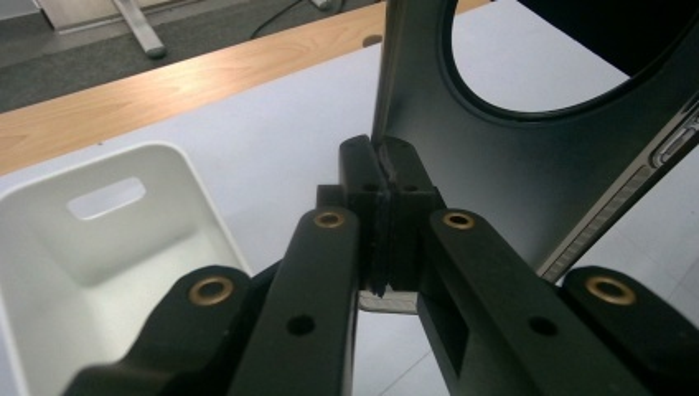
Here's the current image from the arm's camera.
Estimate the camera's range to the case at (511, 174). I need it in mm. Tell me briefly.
Roughly 140 mm.
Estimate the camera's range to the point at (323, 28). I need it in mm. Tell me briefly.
Roughly 483 mm.
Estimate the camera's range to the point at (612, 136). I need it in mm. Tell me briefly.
Roughly 116 mm.
